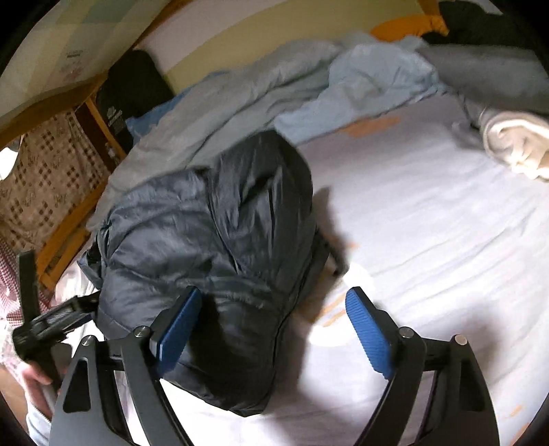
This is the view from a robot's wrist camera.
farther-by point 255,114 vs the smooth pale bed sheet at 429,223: 40.3 centimeters
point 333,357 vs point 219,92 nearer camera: Point 333,357
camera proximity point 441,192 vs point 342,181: Point 441,192
